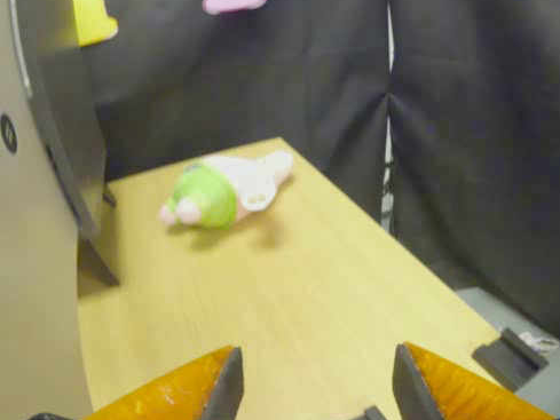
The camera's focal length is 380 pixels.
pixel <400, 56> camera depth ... 93 cm
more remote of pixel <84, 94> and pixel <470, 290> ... pixel <470, 290>
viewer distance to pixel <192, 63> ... 82 cm
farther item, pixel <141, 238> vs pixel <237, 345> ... pixel <141, 238>
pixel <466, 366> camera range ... 32 cm
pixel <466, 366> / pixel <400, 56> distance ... 93 cm
